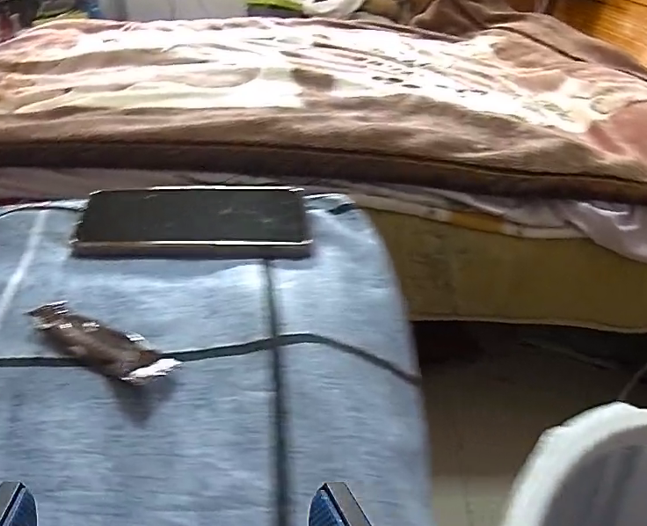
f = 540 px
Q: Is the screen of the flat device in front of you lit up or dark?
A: Dark
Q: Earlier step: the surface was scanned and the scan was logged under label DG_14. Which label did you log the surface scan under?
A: The surface scan was logged under label DG_14.
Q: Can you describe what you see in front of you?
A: A dark flat device and a small brown wrapped item lie on a blue cloth with dark lines, with a bed behind and a round white object at the lower right.
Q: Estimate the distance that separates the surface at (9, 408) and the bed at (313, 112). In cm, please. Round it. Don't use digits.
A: sixty-nine centimetres
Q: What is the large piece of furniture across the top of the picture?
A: A bed
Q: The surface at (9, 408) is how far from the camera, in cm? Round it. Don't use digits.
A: twenty-one centimetres
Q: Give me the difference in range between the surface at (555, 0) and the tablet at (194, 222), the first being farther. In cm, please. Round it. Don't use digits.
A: one hundred thirty-nine centimetres
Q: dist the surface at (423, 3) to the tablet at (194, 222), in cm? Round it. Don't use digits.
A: two hundred thirty-eight centimetres
